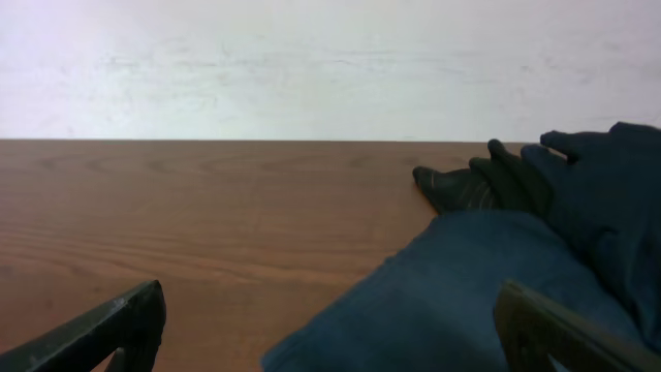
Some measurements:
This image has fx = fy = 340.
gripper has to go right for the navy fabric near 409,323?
yes
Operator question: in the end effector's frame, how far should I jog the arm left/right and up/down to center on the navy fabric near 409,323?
right: 2.6 in / down: 5.8 in
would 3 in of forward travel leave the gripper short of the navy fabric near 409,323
yes
